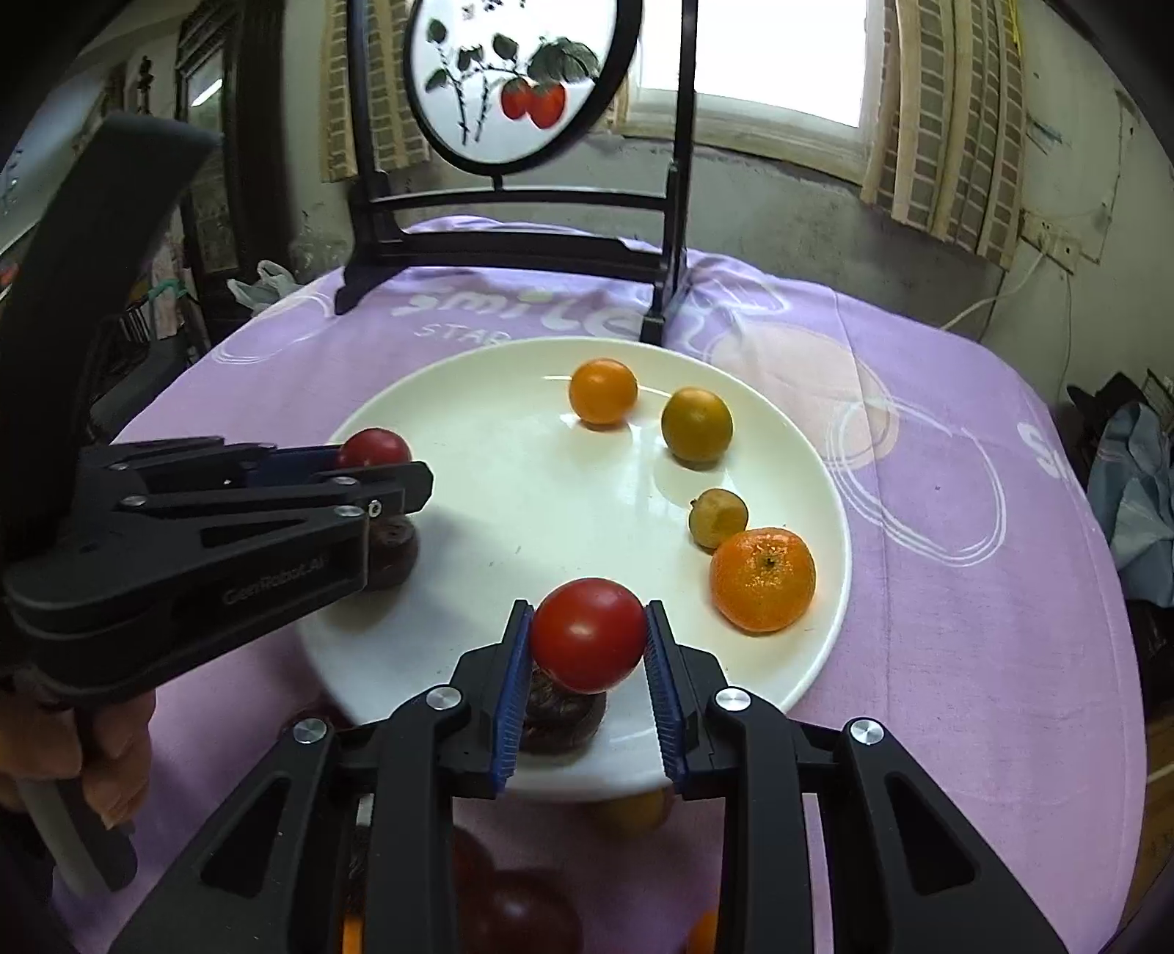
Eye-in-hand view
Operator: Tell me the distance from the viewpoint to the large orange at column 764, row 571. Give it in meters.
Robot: 0.158 m
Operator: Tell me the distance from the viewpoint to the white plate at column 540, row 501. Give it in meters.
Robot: 0.222 m
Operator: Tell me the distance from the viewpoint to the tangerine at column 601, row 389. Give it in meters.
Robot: 0.241 m
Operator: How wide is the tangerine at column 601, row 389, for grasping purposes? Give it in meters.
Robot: 0.037 m
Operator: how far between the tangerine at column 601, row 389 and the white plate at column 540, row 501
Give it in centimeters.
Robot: 7.1 cm
